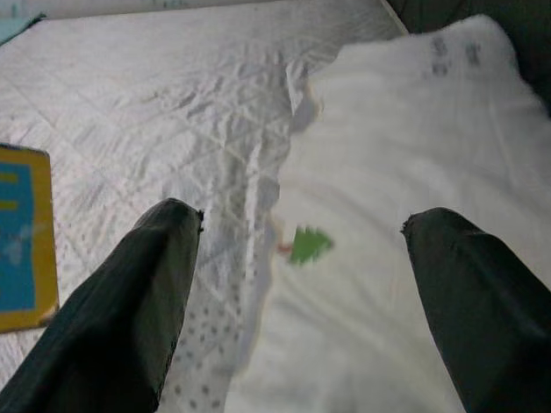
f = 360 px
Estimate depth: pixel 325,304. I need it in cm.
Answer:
~26.8 cm
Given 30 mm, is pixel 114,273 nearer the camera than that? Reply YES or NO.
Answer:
NO
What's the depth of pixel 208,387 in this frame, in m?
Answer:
~0.358 m
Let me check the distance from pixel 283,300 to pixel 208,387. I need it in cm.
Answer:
~14.4 cm
